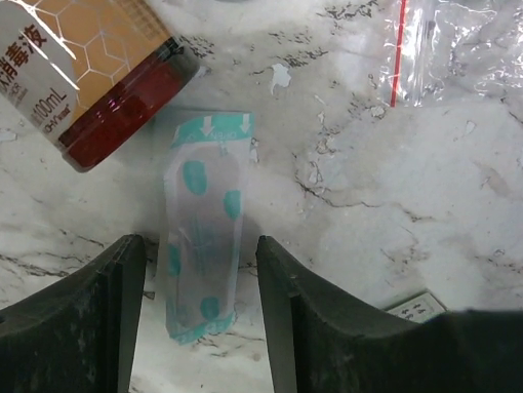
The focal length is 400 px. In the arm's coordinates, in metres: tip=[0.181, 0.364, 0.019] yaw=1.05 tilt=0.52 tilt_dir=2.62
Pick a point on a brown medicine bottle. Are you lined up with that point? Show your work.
Brown medicine bottle: pixel (52, 22)
Spot straight below the gripper: (198, 246)
Gap right in the picture ≈ -0.025 m
Gap up in the picture ≈ 0.074 m
Picture right, in the arm's axes = (cos(yaw), sin(yaw)) = (cos(1.05), sin(1.05)) = (0.498, 0.867)
Picture up, in the arm's axes = (-sin(yaw), cos(yaw)) = (-0.867, 0.498)
Move = gap right × picture right + gap up × picture up = -0.025 × (0.498, 0.867) + 0.074 × (-0.867, 0.498) = (-0.077, 0.015) m
New position = tip + move = (0.181, 0.364) + (-0.077, 0.015) = (0.104, 0.379) m
Distance to move = √((-0.077)² + 0.015²) = 0.078 m
Lined up (within 0.02 m)? 0.078 ≥ 0.02, so no
